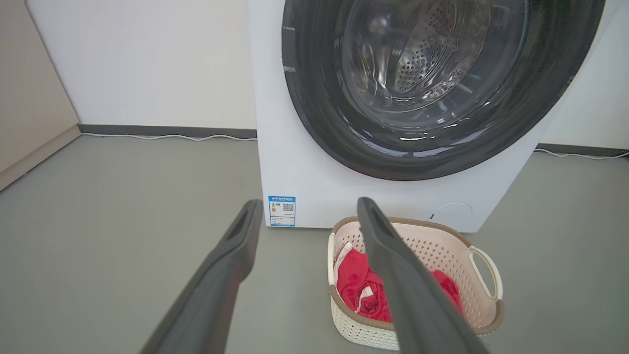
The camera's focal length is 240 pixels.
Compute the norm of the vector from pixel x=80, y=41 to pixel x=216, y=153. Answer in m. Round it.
It comes to 0.57 m.
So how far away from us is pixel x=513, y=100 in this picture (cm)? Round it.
Maybe 41 cm.
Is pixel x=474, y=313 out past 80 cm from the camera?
Nope
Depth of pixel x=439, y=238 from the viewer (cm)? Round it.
Roughly 52 cm from the viewpoint.
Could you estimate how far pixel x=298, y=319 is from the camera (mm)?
Roughly 468 mm.
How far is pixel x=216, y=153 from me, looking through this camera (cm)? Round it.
94 cm, roughly.
